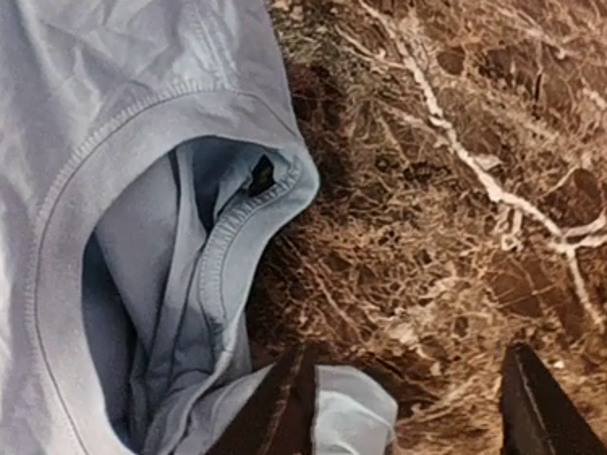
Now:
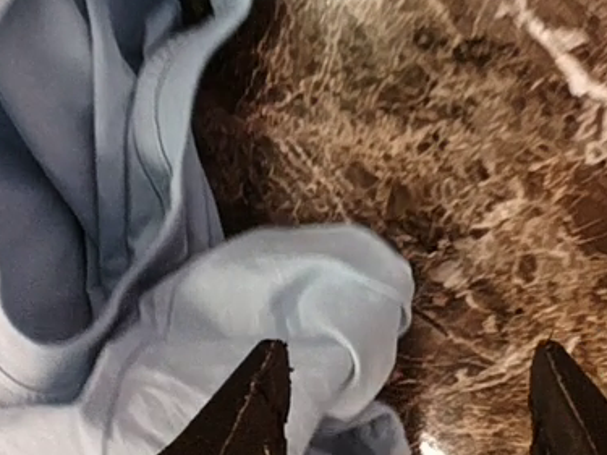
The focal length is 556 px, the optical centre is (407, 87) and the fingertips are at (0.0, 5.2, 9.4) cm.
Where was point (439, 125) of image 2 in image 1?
[394, 225]
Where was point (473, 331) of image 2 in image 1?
[423, 374]
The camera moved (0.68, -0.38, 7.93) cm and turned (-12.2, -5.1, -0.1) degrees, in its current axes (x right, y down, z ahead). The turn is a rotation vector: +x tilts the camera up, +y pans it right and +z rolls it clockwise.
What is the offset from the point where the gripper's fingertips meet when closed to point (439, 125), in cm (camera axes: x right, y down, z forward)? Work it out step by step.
Same point in image 1: (394, 225)
Lens distortion: too large to triangulate
Estimated depth: about 20.2 cm
Right of the camera = (x - centre x) * depth / focal length = (439 - 407) * 20.2 / 556 = 1.2 cm
Down from the camera = (y - centre y) * depth / focal length = (125 - 87) * 20.2 / 556 = 1.4 cm
From the fingertips = (right, down, depth) - fingertips = (1.2, 1.4, 20.2) - (0.0, 5.2, 9.4) = (1.2, -3.8, 10.8) cm
If I closed now, would that point be between the fingertips? no
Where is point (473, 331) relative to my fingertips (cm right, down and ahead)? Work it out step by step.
Same point in image 1: (423, 374)
Lens distortion: too large to triangulate
Estimated depth: about 18.7 cm
Right of the camera: about 2.4 cm
Down from the camera: about 8.8 cm
From the fingertips = (right, down, depth) - fingertips = (2.4, 8.8, 18.7) - (0.0, 5.2, 9.4) = (2.4, 3.6, 9.3) cm
If I closed now, would that point be between the fingertips? no
